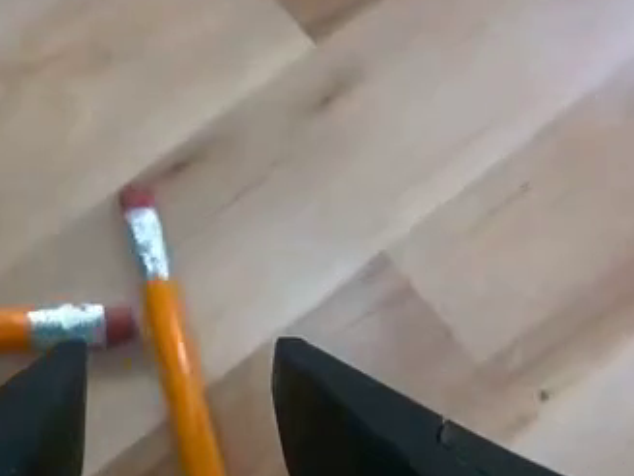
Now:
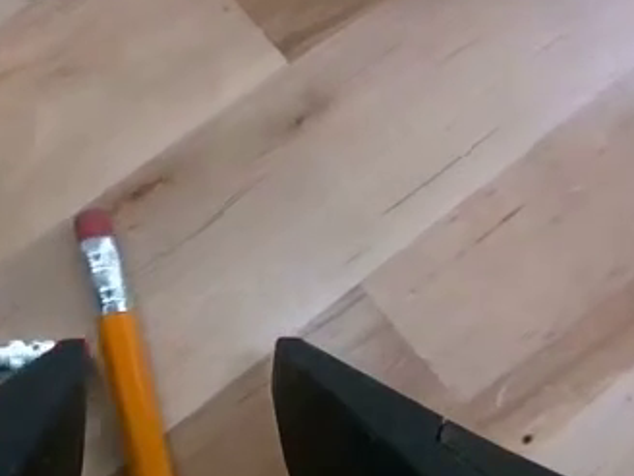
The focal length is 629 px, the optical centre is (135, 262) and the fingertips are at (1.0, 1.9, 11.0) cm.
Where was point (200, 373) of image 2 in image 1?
[236, 333]
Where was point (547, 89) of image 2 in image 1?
[560, 70]
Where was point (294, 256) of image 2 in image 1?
[323, 225]
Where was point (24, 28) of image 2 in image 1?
[63, 18]
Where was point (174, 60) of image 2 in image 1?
[207, 45]
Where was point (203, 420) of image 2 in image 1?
[240, 377]
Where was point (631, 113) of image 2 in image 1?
out of view
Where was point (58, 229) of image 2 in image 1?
[105, 201]
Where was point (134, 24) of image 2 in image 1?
[167, 11]
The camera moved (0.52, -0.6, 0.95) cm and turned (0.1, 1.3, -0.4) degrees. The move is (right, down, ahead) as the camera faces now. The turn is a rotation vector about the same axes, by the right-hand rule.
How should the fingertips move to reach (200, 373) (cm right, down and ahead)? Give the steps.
Match in image 1: (236, 333)
Lens distortion: small
With the camera's turn undone = (236, 333) rotated by (-0.1, -1.3, 0.4) degrees = (221, 335)
Parallax in y = 335 - 373 = -38 px
Pixels from centre = 335 - 262 = 73 px
Depth = (focal length * move down - pixels from centre * move ahead) / parallax = (629 * (-0.6) - 73 * 0.95) / (-38) = (-377.4 - 69.35) / (-38) = -446.75 / (-38) = 11.8 cm
Right of the camera = (x - centre x) * depth / focal length = (200 - 135) * 11.8 / 629 = 1.2 cm
Down from the camera = (y - centre y) * depth / focal length = (373 - 262) * 11.8 / 629 = 2.1 cm
From the fingertips = (right, down, depth) - fingertips = (1.2, 2.1, 11.8) - (1.0, 1.9, 11.0) = (0.2, 0.2, 0.8) cm
Between the fingers? maybe
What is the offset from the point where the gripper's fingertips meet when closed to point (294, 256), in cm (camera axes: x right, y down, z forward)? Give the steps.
Match in image 1: (323, 225)
Lens distortion: small
With the camera's turn undone = (323, 225) rotated by (-0.1, -1.3, 0.4) degrees = (308, 228)
Parallax in y = 228 - 256 = -28 px
Pixels from centre = 228 - 262 = -34 px
Depth = (focal length * move down - pixels from centre * move ahead) / parallax = (629 * (-0.6) - (-34) * 0.95) / (-28) = (-377.4 - (-32.3)) / (-28) = -345.1 / (-28) = 12.3 cm
Right of the camera = (x - centre x) * depth / focal length = (294 - 135) * 12.3 / 629 = 3.1 cm
Down from the camera = (y - centre y) * depth / focal length = (256 - 262) * 12.3 / 629 = -0.1 cm
From the fingertips = (right, down, depth) - fingertips = (3.1, -0.1, 12.3) - (1.0, 1.9, 11.0) = (2.1, -2.0, 1.3) cm
Between the fingers? no
